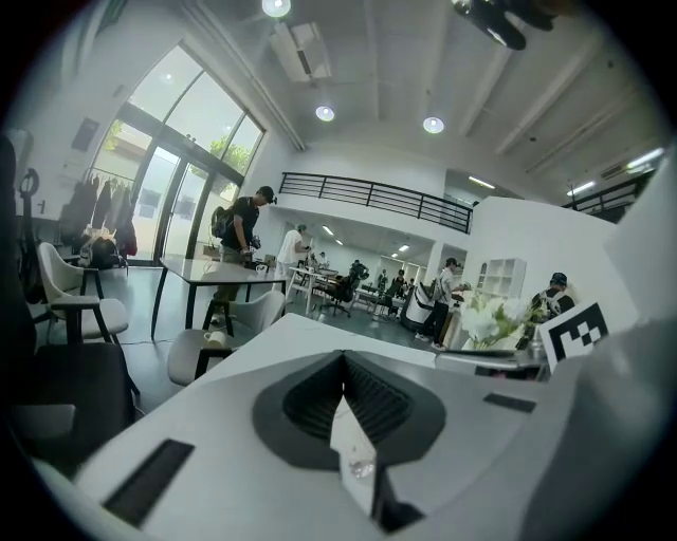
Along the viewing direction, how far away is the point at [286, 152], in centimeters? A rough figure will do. Close to 477cm.
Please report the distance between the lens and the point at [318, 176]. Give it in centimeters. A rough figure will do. 478cm.
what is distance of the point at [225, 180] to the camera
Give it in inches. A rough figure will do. The point at [225, 180] sits about 137in away.
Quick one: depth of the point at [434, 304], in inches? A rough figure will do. Its depth is about 129in.
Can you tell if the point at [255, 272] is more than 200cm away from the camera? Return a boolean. false
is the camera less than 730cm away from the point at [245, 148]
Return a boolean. true
